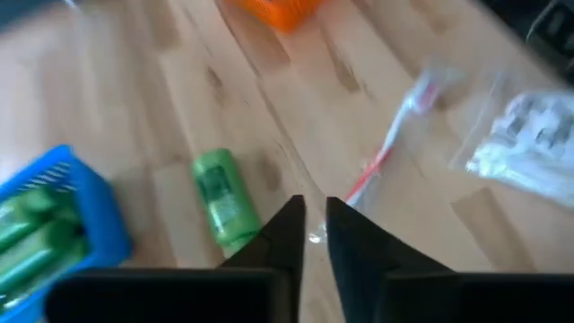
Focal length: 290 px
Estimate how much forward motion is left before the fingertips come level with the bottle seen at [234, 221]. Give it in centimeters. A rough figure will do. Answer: 11cm
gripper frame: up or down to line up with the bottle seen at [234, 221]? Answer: down
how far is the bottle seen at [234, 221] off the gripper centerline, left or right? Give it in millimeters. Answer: left: 55mm
